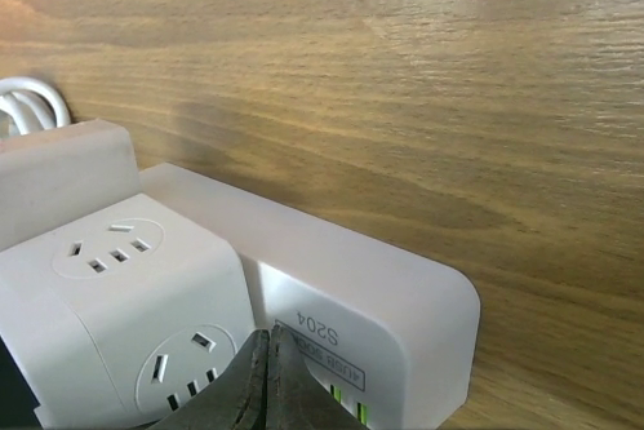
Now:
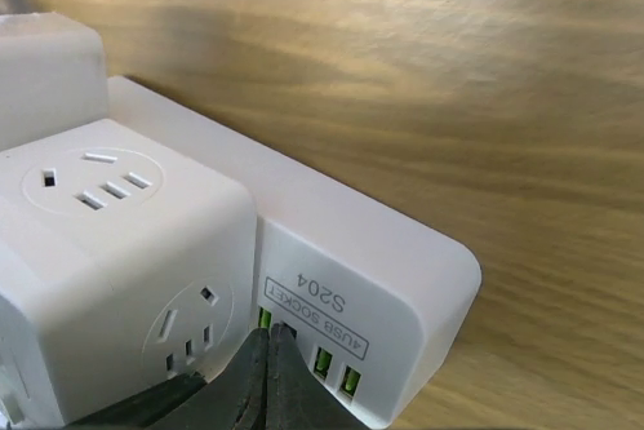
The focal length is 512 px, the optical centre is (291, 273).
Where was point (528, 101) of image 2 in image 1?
[329, 181]
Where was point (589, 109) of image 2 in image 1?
[358, 187]
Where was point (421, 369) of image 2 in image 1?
moved
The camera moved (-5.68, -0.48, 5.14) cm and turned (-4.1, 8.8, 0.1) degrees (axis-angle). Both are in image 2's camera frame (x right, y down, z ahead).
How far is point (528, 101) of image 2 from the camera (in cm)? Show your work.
Match in image 1: (329, 181)
Lens distortion: small
Corrected for the turn = (329, 181) rotated by (4.1, -8.8, -0.1) degrees = (250, 143)
Parallax in x = 250 - 528 = -278 px
Pixels from centre = 250 - 291 = -41 px
Depth = (focal length * move right - pixels from centre * move ahead) / parallax = (512 * (-5.68) - (-41) * 5.14) / (-278) = (-2908.16 - (-210.74)) / (-278) = -2697.42 / (-278) = 9.7 cm
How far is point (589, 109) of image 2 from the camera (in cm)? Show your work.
Match in image 1: (358, 187)
Lens distortion: small
Corrected for the turn = (358, 187) rotated by (4.1, -8.8, -0.1) degrees = (279, 150)
Parallax in x = 279 - 589 = -310 px
Pixels from centre = 279 - 291 = -12 px
Depth = (focal length * move right - pixels from centre * move ahead) / parallax = (512 * (-5.68) - (-12) * 5.14) / (-310) = (-2908.16 - (-61.68)) / (-310) = -2846.48 / (-310) = 9.2 cm
